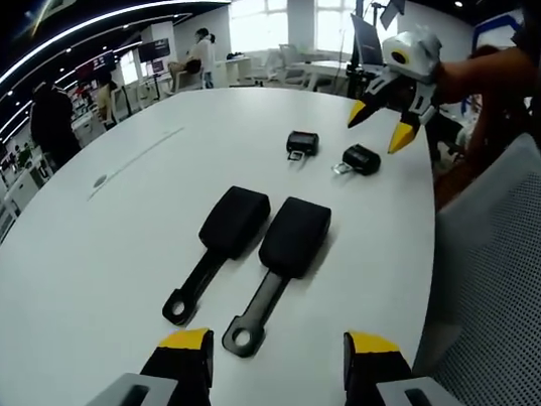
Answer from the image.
Of the point at (190, 240) and the point at (183, 360), the camera is closer to the point at (183, 360).
The point at (161, 87) is more remote from the camera than the point at (119, 309) by 2260 mm.
In camera coordinates, the point at (335, 272) has a depth of 188 mm.
